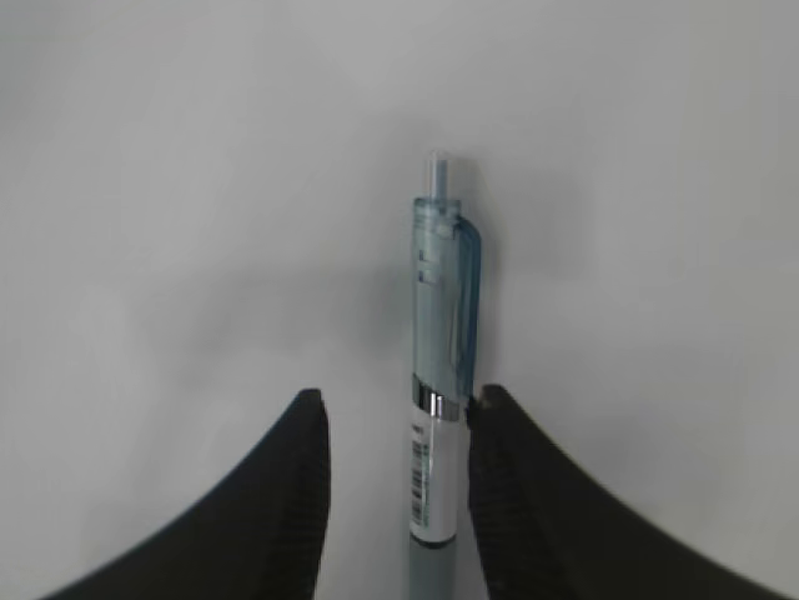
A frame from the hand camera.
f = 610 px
| gripper lateral delta to the pen at (440, 325) | right: 1.1 centimeters |
| end effector to the pen at (440, 325) axial | 2.4 centimeters |
